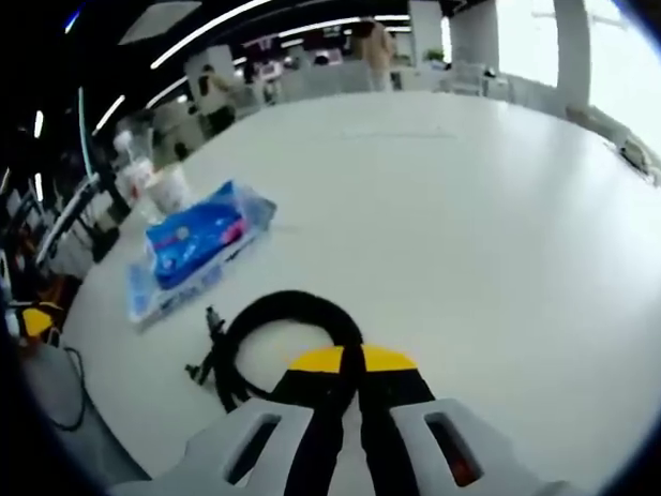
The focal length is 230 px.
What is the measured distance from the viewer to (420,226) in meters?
0.201

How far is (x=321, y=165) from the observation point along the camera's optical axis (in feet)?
1.057

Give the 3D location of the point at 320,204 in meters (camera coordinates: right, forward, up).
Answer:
(-0.011, 0.252, 0.049)

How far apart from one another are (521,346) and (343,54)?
139.41 inches

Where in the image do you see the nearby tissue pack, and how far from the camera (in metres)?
(195,245), 0.215 metres

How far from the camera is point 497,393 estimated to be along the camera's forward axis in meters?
0.090

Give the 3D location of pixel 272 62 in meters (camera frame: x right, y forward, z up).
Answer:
(-0.914, 2.481, 2.751)

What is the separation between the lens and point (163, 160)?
327.9 cm

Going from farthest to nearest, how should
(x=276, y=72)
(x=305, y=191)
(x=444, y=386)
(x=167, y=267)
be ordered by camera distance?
1. (x=276, y=72)
2. (x=305, y=191)
3. (x=167, y=267)
4. (x=444, y=386)

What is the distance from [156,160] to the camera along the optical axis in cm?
319.2

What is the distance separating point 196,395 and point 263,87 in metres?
3.238

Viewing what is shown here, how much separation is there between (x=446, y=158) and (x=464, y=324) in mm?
255

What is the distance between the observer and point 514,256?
0.505 feet

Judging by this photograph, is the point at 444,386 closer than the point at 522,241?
Yes

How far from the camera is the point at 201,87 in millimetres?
2122

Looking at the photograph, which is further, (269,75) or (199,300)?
(269,75)

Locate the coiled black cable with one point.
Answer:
[271, 334]

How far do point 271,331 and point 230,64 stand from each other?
13.166 ft

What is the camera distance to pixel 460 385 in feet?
0.338
